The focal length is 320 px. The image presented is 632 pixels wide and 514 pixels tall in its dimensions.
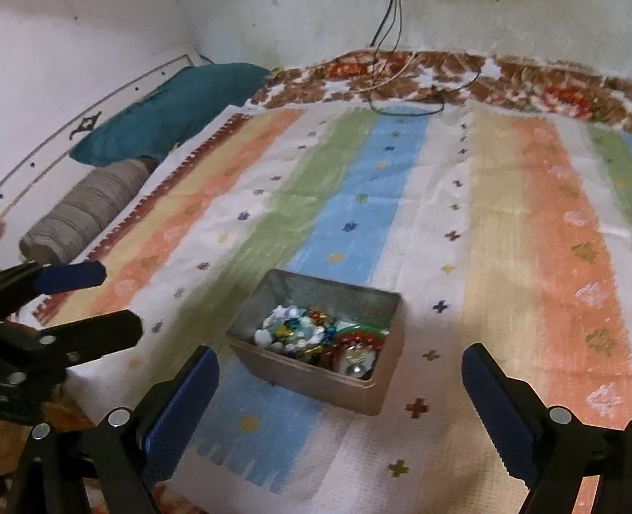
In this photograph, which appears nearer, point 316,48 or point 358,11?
point 358,11

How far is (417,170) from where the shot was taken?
50.3 cm

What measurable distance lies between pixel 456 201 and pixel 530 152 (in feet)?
0.79

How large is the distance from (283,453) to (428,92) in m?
0.86

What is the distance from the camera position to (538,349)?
0.25m

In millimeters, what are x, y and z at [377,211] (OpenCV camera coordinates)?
(87, -65, 453)

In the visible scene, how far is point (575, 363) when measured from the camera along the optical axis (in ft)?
0.74

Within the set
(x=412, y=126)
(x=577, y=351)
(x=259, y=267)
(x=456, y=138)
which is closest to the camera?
(x=577, y=351)

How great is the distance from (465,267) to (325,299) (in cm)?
16.6

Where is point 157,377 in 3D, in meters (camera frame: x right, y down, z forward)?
(-0.187, 0.137, 0.326)

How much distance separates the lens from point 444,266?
0.35 m

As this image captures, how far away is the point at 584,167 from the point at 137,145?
105.7 centimetres

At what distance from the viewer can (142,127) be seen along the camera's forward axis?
0.80m

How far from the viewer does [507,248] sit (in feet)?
1.14

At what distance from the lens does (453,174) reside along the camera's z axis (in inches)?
18.59

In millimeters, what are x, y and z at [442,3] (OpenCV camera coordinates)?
(360, -777, 702)

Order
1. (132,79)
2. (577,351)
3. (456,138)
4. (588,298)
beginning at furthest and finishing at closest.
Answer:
(132,79) → (456,138) → (588,298) → (577,351)

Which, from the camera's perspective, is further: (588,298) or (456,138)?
(456,138)

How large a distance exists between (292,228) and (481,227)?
10.45 inches

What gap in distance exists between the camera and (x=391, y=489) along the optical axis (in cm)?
19.7

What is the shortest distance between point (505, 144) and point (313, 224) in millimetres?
402

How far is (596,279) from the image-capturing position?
28.1cm
